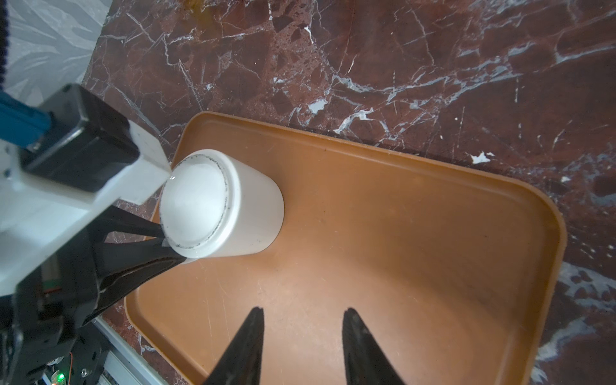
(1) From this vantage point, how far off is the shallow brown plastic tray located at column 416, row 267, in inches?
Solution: The shallow brown plastic tray located at column 416, row 267 has a depth from the camera of 7.0 in.
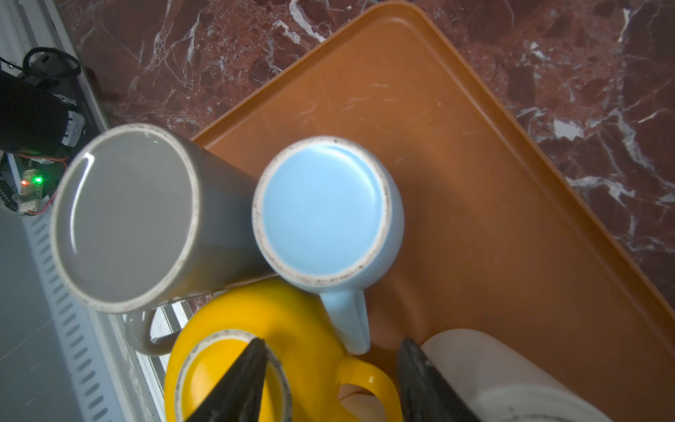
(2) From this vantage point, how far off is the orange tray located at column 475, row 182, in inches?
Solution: The orange tray located at column 475, row 182 has a depth from the camera of 7.3 in.
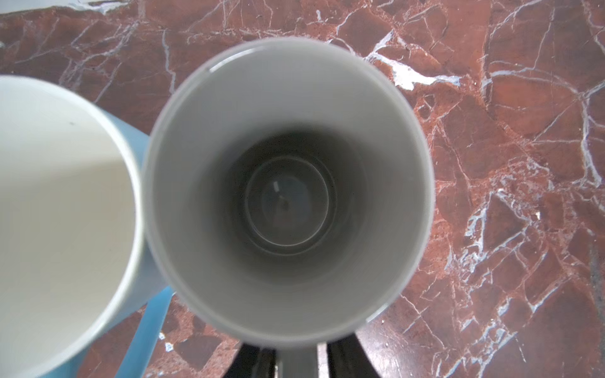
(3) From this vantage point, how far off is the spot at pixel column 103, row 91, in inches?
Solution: The spot at pixel column 103, row 91 has a depth from the camera of 6.5 in.
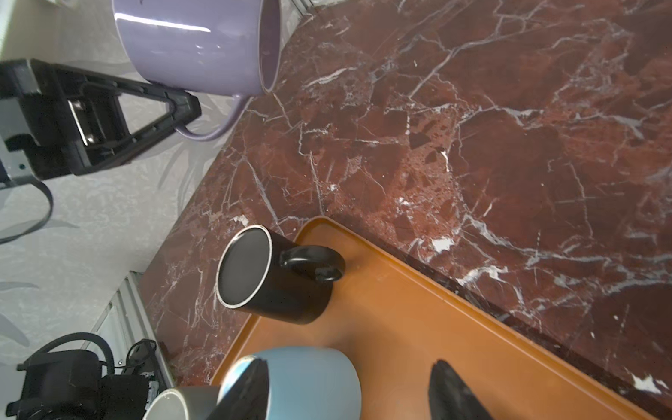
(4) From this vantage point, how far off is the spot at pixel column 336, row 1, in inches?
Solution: The spot at pixel column 336, row 1 has a depth from the camera of 24.7 in.
